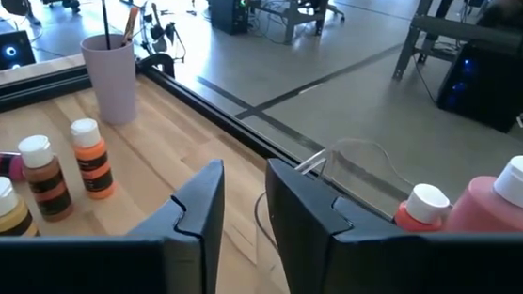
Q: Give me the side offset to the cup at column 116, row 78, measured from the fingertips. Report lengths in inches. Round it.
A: Left 7 in.
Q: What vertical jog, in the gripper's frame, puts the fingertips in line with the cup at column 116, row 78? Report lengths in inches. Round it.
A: Down 2 in.
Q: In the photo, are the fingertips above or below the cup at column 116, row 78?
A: Below.
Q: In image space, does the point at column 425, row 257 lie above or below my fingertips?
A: Below.
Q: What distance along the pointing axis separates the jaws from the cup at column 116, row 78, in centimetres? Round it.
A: 36 cm.
